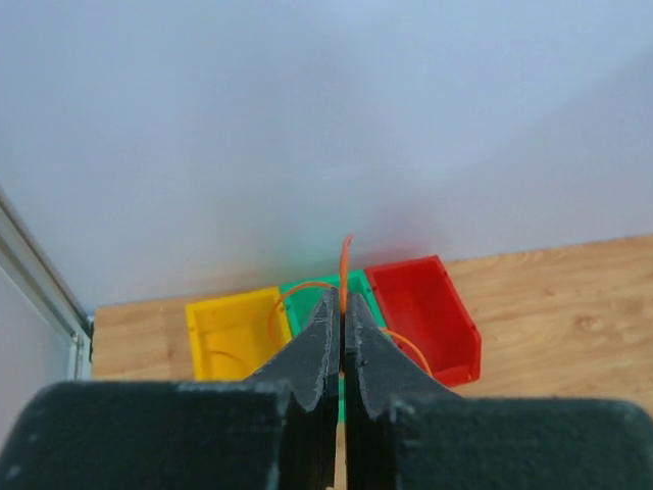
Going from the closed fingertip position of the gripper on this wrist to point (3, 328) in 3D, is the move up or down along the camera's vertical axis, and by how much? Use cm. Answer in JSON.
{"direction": "down", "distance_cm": 6.5}

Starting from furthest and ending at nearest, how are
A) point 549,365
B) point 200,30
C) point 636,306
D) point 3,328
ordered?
point 636,306 > point 549,365 > point 3,328 > point 200,30

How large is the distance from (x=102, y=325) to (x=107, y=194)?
0.23 meters

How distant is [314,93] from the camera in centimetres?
42.0

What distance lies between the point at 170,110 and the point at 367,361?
1.234 ft

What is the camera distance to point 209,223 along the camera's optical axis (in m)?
0.54

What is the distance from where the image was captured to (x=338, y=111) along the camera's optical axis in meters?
0.44

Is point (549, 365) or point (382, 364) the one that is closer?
point (382, 364)

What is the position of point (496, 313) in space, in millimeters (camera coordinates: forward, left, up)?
(700, -275, -112)

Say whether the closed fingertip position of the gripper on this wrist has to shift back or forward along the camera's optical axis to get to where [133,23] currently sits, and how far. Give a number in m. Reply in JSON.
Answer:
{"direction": "forward", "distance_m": 0.187}

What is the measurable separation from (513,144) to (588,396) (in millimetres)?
396

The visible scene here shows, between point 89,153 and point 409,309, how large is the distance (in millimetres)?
477

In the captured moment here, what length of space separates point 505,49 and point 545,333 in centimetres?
46.0

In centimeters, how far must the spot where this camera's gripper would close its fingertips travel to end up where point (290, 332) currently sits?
42.8

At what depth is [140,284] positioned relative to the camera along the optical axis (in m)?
0.61

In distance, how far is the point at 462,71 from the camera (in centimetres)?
43.6

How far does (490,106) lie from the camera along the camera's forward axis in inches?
18.97

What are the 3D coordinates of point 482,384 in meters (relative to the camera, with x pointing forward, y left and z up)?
(0.626, -0.226, -0.202)

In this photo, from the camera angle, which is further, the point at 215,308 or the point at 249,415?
the point at 215,308

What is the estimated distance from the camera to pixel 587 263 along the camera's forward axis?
0.79 meters

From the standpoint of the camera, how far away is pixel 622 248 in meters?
0.82

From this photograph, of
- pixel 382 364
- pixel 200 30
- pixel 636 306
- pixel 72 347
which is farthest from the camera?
pixel 636 306

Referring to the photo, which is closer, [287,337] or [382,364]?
[382,364]

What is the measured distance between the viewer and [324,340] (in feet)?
0.32

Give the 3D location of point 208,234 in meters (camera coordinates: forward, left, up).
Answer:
(0.553, 0.145, 0.013)

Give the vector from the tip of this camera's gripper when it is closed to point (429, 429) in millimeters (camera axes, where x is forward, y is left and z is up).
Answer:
(-117, -2, 5)

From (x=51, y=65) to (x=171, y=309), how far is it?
372 millimetres
